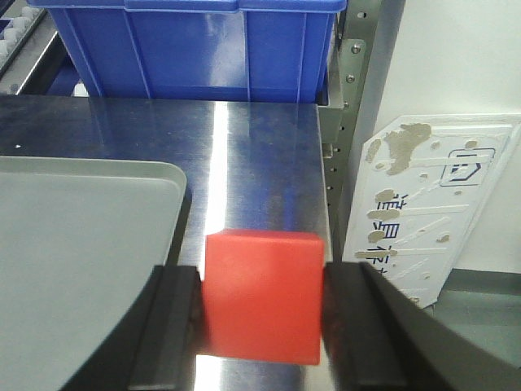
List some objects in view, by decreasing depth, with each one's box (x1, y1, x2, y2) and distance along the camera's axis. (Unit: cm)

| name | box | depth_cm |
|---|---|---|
| blue plastic bin | [28, 0, 346, 103] | 50.2 |
| gray tray | [0, 157, 186, 391] | 36.0 |

